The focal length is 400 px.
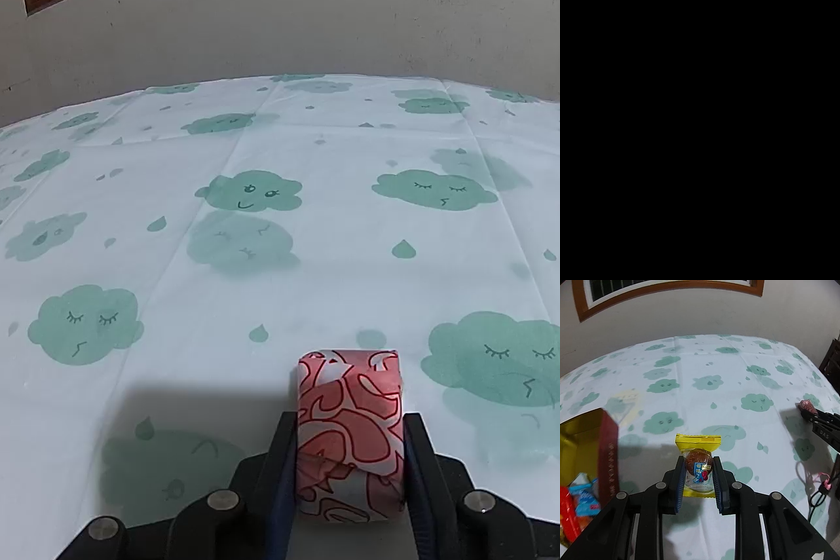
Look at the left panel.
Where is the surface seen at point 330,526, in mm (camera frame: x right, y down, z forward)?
(13, 73, 103)

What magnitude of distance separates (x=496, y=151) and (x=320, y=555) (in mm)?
281

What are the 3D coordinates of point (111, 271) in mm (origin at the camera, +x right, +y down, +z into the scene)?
(-88, -6, 198)

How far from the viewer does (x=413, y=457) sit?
0.087 metres

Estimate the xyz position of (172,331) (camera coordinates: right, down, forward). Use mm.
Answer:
(-45, 21, 165)

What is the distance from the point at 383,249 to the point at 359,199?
0.146 feet

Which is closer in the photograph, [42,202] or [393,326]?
[393,326]

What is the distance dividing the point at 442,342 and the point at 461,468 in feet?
0.233

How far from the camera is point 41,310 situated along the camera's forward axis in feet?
0.610

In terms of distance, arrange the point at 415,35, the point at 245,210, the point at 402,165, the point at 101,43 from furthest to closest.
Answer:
the point at 101,43 > the point at 415,35 > the point at 402,165 > the point at 245,210

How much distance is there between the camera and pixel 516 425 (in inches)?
4.53

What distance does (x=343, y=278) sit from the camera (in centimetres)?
17.6

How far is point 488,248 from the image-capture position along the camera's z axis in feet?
0.593

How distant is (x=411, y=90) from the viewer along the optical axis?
357 mm

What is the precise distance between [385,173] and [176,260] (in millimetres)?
134

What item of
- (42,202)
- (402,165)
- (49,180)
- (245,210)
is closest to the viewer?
(245,210)

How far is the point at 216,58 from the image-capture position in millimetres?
998

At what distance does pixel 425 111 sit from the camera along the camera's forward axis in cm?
31.2

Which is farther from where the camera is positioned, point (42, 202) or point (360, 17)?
point (360, 17)

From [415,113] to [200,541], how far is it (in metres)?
0.336

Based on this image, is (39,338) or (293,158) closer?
(39,338)

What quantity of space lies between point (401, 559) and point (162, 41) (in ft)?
4.050

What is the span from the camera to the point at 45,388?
0.151 meters
